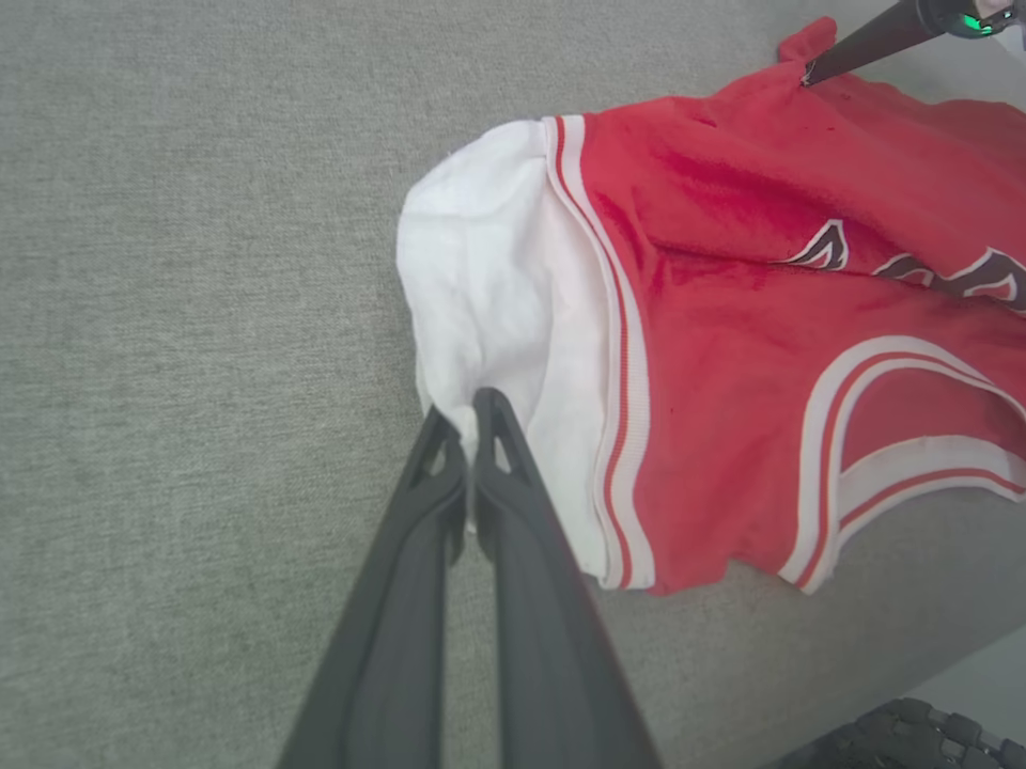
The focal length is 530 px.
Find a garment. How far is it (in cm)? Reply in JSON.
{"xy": [677, 254], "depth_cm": 20.2}
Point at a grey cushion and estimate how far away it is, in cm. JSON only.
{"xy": [115, 414], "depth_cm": 14.0}
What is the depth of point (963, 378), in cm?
21.9
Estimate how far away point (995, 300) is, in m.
0.239
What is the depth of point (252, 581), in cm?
13.6
